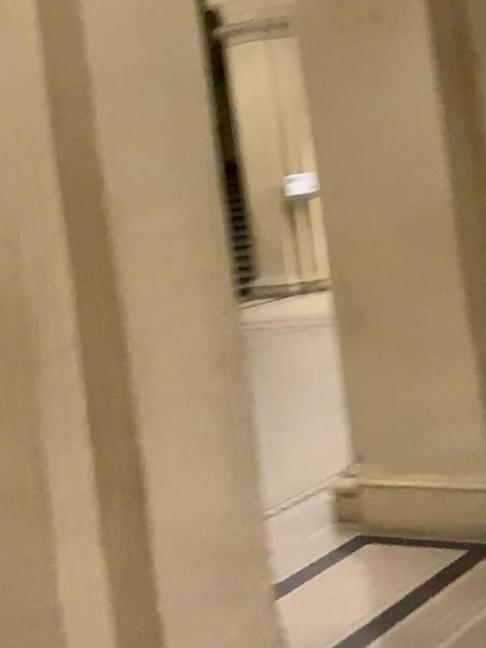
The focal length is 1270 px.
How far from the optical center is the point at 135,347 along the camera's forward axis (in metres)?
3.48

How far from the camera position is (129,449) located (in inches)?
137

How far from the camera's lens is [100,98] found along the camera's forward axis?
11.2 feet

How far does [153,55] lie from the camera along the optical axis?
350 cm

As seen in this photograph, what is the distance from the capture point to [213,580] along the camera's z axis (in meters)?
3.67
